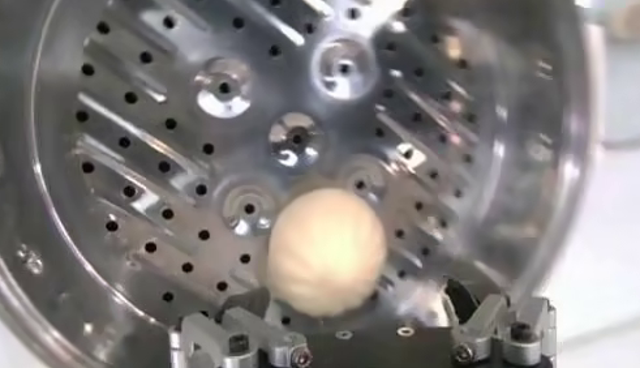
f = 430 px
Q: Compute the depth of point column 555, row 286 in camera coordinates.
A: 0.459 m.
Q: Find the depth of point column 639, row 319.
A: Roughly 0.468 m from the viewpoint.
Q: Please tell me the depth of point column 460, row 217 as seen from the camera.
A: Depth: 0.276 m.
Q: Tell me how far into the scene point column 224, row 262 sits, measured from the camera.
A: The depth is 0.262 m.
